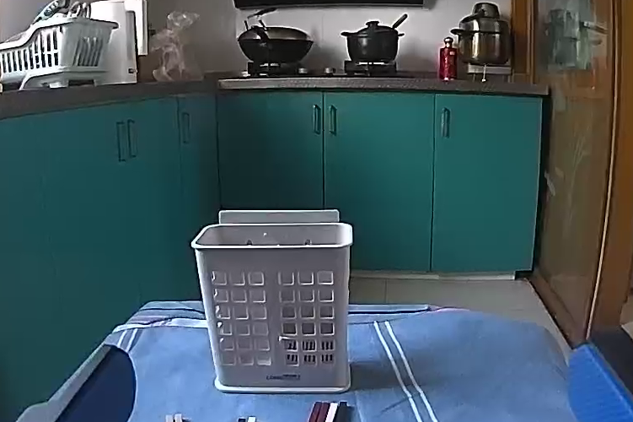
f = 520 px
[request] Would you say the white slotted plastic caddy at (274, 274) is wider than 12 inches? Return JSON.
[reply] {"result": false}
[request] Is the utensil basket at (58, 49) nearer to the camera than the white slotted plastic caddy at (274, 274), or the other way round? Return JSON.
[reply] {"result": "white slotted plastic caddy"}
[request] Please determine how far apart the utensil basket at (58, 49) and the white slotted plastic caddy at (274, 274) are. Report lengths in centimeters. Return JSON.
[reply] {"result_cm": 99.3}
